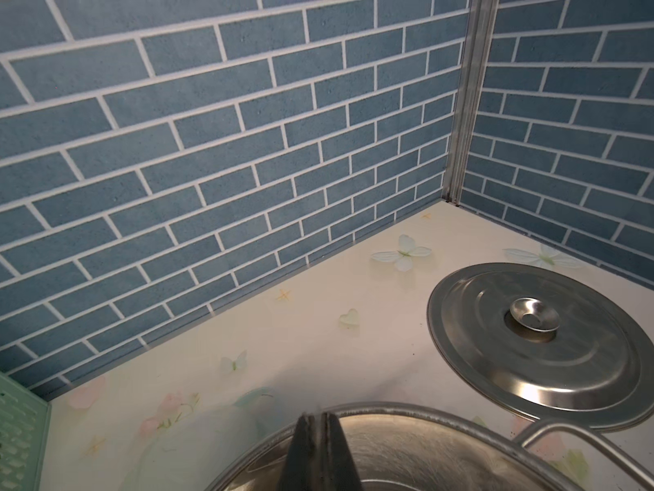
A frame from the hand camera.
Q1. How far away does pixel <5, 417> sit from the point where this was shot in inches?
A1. About 12.2 inches.

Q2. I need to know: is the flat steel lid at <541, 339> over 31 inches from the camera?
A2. No

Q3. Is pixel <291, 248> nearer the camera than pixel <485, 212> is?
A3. Yes

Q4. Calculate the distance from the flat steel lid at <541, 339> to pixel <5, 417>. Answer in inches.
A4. It comes to 26.9 inches.

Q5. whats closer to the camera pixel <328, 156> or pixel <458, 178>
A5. The closer one is pixel <328, 156>.

